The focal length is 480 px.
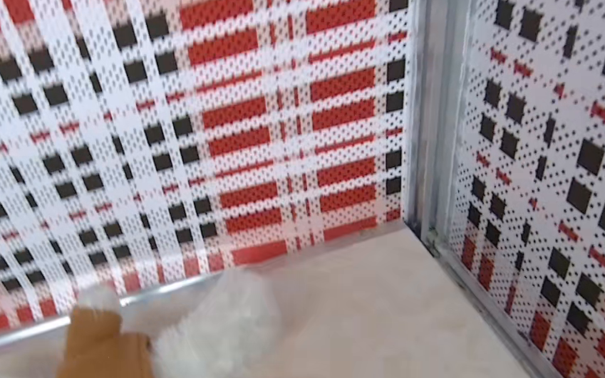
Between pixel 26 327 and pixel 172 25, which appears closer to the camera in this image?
pixel 172 25

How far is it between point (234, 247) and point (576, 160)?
0.350m

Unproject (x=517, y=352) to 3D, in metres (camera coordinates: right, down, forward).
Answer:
(0.185, 0.139, 0.484)

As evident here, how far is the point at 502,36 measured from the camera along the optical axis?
1.354 feet

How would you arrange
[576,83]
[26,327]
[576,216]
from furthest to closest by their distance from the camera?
[26,327]
[576,216]
[576,83]

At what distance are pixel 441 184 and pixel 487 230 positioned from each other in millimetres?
64

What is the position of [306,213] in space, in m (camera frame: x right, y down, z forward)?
(-0.001, 0.029, 0.598)

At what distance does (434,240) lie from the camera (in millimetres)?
568

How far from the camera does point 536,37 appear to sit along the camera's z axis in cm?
38.5

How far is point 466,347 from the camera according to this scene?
0.487 m

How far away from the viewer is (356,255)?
22.86 inches

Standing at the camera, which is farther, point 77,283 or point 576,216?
point 77,283

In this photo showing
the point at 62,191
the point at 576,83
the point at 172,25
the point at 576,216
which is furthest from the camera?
the point at 62,191

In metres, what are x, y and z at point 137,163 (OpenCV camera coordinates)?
(-0.176, -0.026, 0.485)

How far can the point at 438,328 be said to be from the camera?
50.3cm

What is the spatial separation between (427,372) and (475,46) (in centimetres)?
26.6

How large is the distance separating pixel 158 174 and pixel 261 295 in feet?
0.612

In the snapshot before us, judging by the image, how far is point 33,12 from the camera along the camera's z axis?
37.3 centimetres

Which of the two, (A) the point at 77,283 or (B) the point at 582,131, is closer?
(B) the point at 582,131

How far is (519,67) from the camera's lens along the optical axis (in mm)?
405

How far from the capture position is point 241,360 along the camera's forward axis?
0.377 metres

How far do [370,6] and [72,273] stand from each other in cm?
42.0

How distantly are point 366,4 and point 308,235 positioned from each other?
0.258 metres
